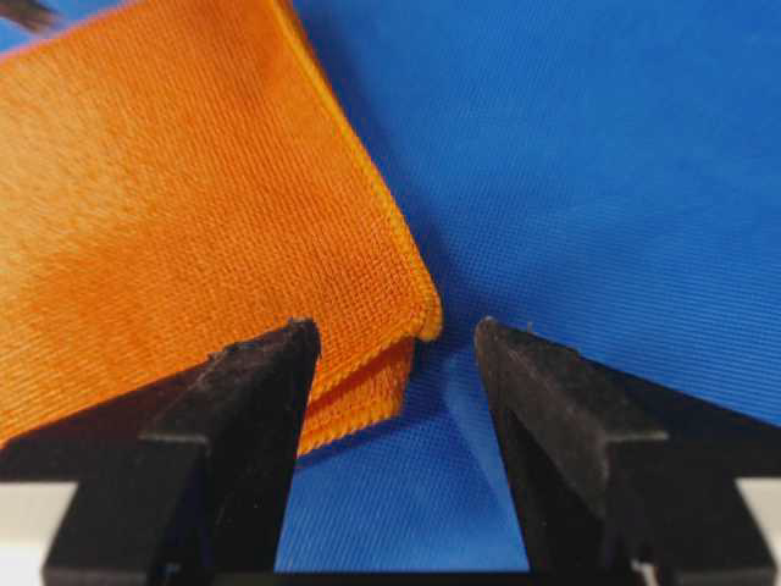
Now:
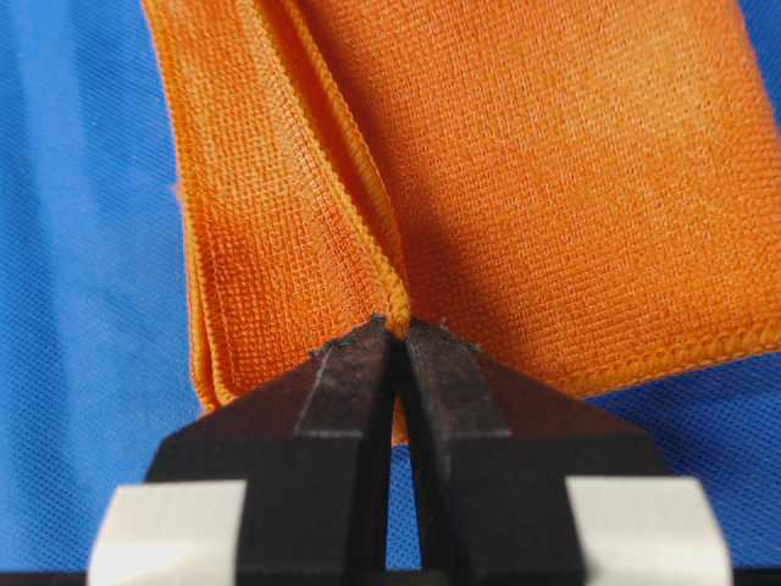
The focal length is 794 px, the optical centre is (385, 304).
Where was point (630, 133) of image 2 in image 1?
out of view
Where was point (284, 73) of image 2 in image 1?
out of view
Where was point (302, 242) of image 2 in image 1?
out of view
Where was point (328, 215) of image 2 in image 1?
out of view
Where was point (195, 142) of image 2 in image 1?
out of view
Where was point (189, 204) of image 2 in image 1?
out of view
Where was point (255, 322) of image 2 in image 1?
out of view
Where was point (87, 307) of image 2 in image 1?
out of view
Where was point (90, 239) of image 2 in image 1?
out of view
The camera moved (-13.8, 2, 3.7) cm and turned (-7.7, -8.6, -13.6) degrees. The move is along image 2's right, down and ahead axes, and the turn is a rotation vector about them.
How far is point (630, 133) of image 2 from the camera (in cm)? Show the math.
Same point in image 1: out of view, so can't triangulate
Depth ≈ 17.1 cm
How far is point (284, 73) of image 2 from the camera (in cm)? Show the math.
Same point in image 1: out of view, so can't triangulate
Depth ≈ 17.3 cm
